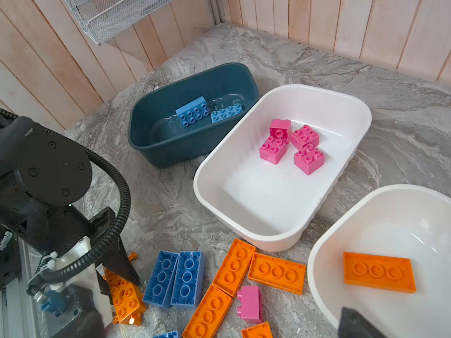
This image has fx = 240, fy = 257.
Of the orange lego at [370, 270] and the white rounded plastic tub at [265, 198], the object located farther from the end-effector's fingertips is the white rounded plastic tub.
Of the orange brick at [279, 273] and the pink lego at [248, 311], the object with the larger distance to the gripper's fingertips is the orange brick.
